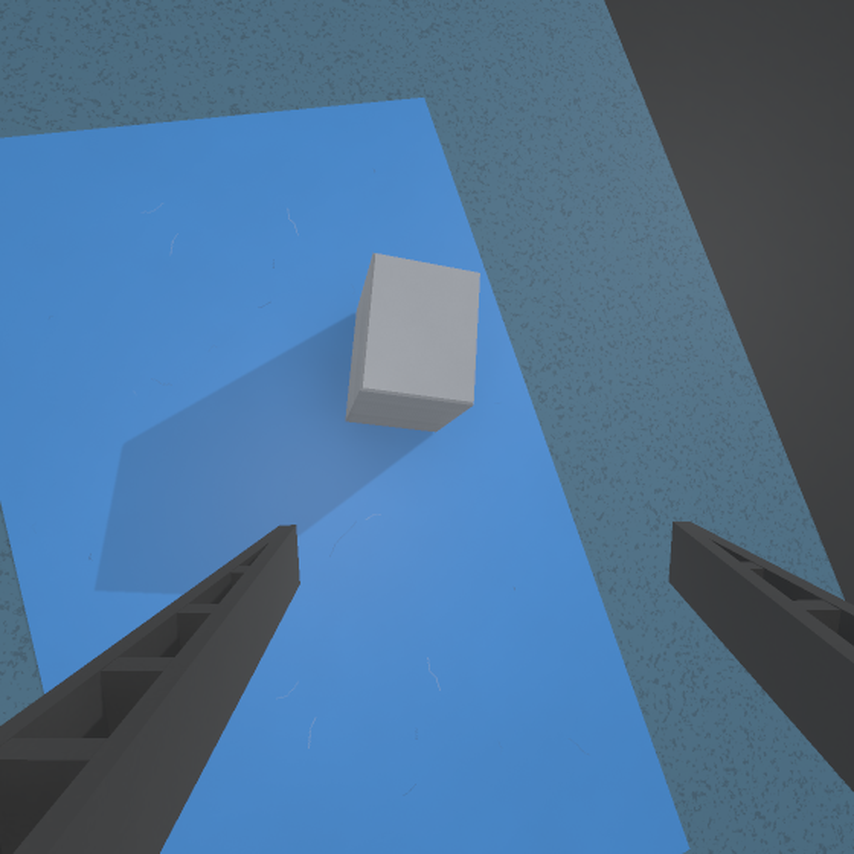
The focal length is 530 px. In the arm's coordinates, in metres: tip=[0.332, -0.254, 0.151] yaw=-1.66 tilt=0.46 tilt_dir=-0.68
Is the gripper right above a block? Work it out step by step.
Block: pixel (414, 345)
Going straight down, the gripper lands at: (401, 544)
Offset right in the picture ≈ -0.006 m, after correcting for the viewing angle (in raw pixels, the point is right of the landing spot)
Offset up in the picture ≈ 0.079 m
Picture right, in the arm's axes = (cos(yaw), sin(yaw)) = (cos(-1.66), sin(-1.66)) = (-0.089, -0.996)
Picture up, in the arm's axes = (-sin(yaw), cos(yaw)) = (0.996, -0.089)
Move = offset right * picture right + offset up * picture up = -0.006 * (-0.089, -0.996) + 0.079 * (0.996, -0.089) = (0.079, -0.001) m
New position = tip + move = (0.332, -0.254) + (0.079, -0.001) = (0.411, -0.255) m
Distance to move = sqrt(0.079^2 + (-0.001)^2) = 0.079 m
Lined up (within 0.02 m)? 0.079 >= 0.02, so no
